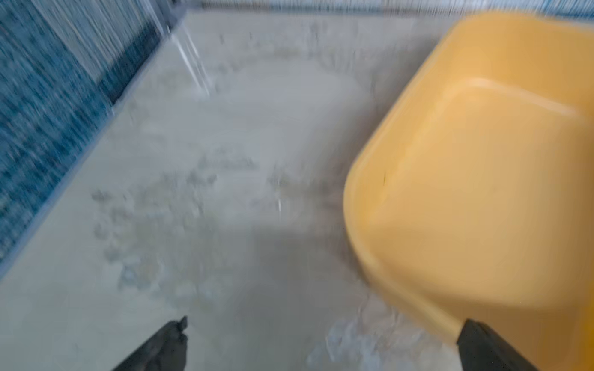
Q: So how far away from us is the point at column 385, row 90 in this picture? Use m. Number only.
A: 0.270
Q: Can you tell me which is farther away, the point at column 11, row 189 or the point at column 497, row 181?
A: point at column 11, row 189
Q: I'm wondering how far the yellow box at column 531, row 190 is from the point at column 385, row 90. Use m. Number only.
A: 0.147
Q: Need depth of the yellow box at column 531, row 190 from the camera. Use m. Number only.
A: 0.196
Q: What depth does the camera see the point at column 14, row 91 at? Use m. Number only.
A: 0.286
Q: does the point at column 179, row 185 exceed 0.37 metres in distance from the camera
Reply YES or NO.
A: NO
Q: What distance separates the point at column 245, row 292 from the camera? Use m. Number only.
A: 0.195
